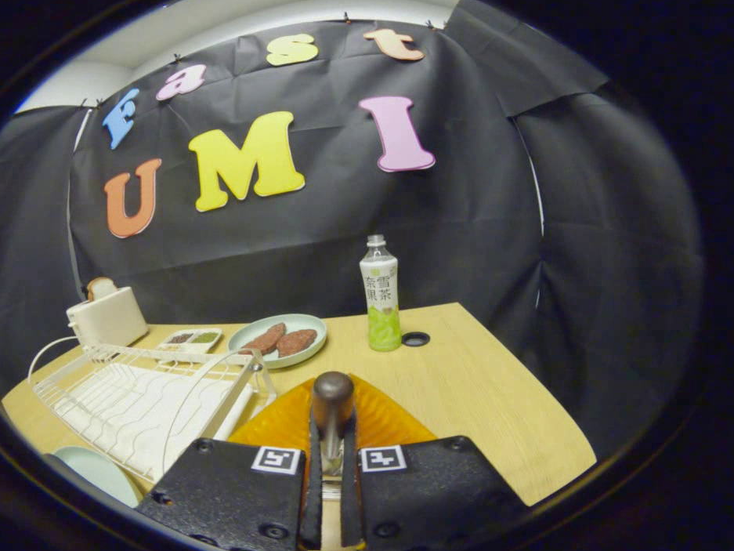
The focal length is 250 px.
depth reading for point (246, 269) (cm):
66.5
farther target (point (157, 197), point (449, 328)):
point (157, 197)
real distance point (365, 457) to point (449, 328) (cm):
45.5
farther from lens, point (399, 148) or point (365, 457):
point (399, 148)
